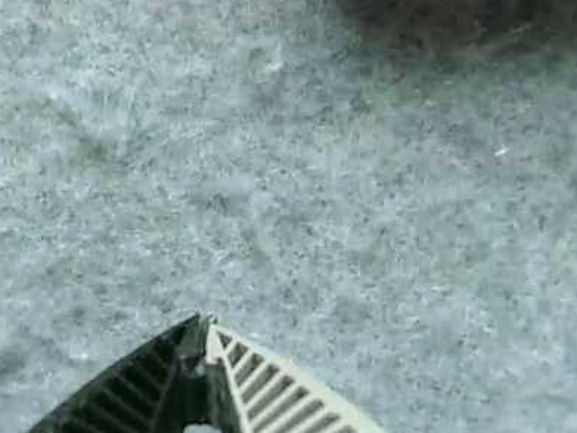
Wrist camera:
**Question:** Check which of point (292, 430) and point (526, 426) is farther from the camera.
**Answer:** point (526, 426)

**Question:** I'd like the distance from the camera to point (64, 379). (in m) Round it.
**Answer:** 0.13

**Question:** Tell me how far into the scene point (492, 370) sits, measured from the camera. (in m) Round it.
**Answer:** 0.14

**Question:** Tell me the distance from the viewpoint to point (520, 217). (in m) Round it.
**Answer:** 0.15

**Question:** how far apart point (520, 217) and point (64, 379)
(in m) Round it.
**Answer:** 0.10

